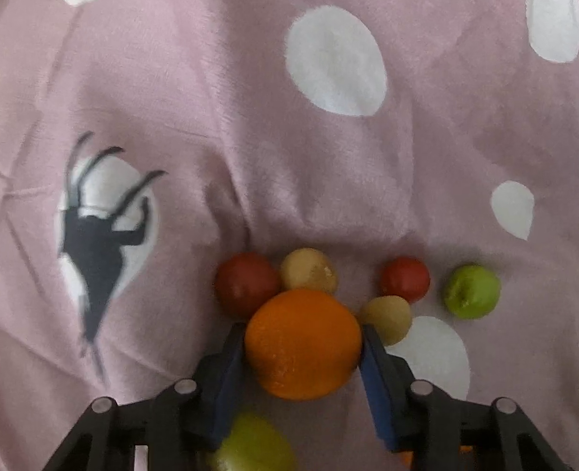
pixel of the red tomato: (248, 284)
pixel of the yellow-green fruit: (254, 462)
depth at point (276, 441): 8.4 cm.
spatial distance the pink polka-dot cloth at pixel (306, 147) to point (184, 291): 7.9 cm.
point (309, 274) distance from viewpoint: 12.6 cm.
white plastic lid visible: Nope.
